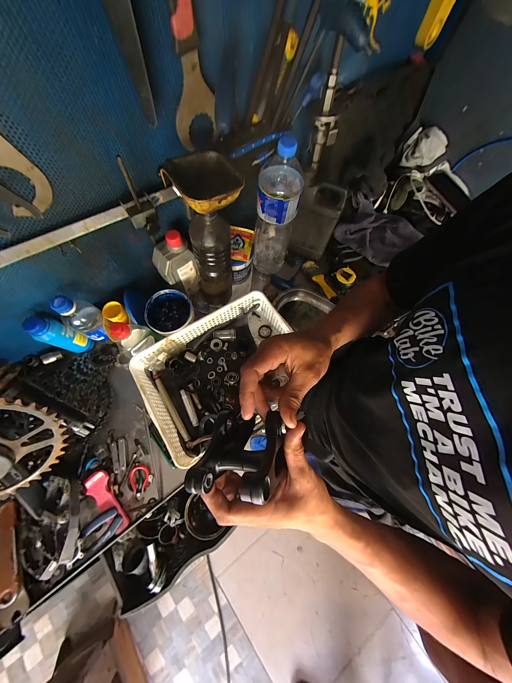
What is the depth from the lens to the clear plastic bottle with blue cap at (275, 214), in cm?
51.2
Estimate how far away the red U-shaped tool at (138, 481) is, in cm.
45.4
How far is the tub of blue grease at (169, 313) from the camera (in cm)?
52.1
